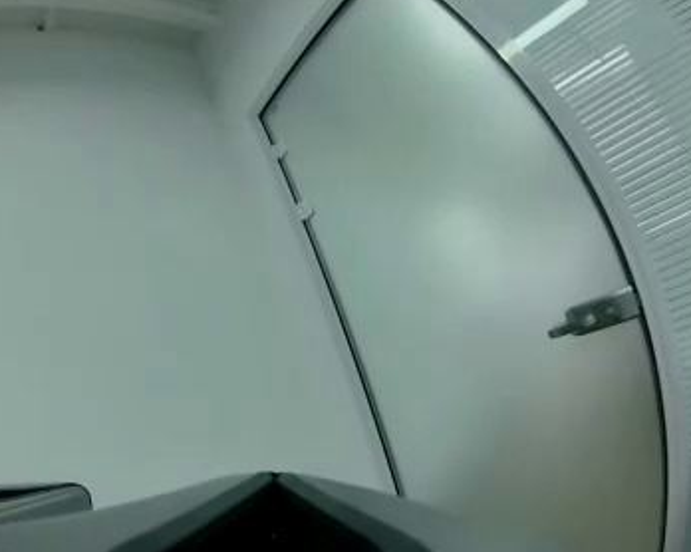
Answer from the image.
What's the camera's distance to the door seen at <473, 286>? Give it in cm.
approx. 80.8 cm

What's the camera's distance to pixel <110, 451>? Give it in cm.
approx. 58.4 cm

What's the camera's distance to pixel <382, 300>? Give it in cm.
approx. 99.3 cm

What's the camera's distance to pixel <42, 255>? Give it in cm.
approx. 67.7 cm

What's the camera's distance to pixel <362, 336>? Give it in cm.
approx. 104.5 cm

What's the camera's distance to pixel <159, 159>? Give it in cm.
approx. 115.4 cm

